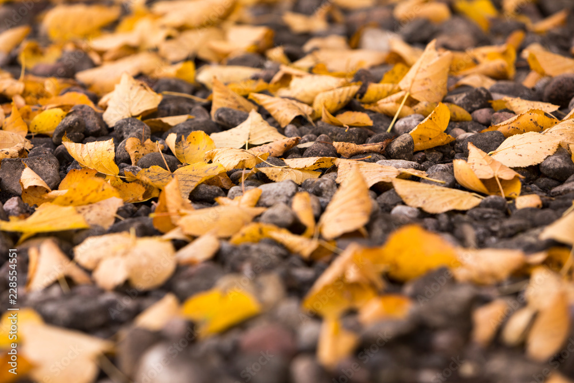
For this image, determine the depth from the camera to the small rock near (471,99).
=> The depth is 18.1 inches.
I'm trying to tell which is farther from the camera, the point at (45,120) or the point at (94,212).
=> My answer is the point at (45,120).
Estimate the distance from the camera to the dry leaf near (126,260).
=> The dry leaf near (126,260) sits about 12.3 inches away.
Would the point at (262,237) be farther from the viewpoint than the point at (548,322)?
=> Yes.
